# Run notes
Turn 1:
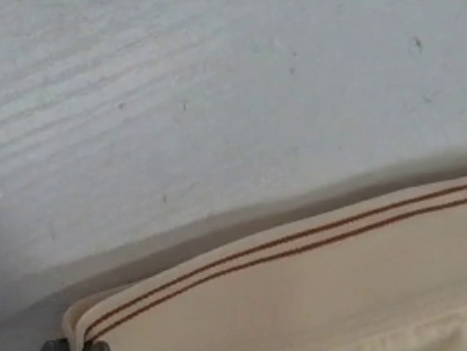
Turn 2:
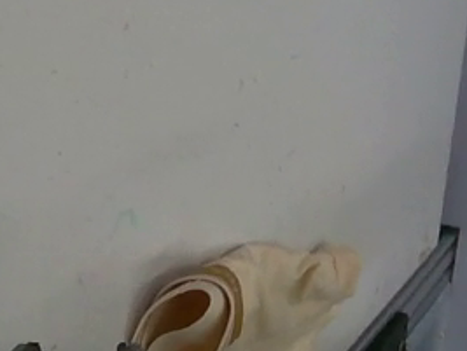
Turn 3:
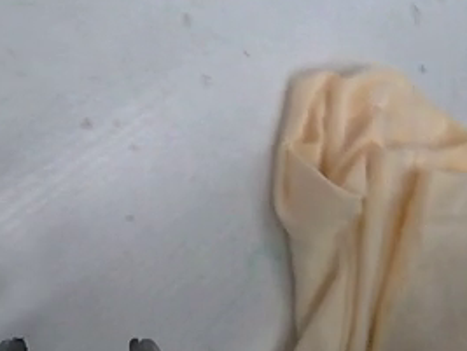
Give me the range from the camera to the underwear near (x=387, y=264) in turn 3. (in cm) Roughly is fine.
~27 centimeters.
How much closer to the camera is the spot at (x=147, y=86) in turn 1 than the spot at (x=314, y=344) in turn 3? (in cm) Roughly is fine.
10 centimeters.
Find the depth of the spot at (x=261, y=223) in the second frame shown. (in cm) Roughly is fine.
~42 centimeters.
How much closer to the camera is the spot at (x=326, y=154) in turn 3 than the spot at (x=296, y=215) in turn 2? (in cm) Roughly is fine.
21 centimeters.
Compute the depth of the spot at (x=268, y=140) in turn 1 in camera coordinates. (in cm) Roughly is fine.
~17 centimeters.
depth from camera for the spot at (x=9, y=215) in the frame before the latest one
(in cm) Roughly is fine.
~24 centimeters.
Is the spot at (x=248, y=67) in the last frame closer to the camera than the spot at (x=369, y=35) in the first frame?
No.
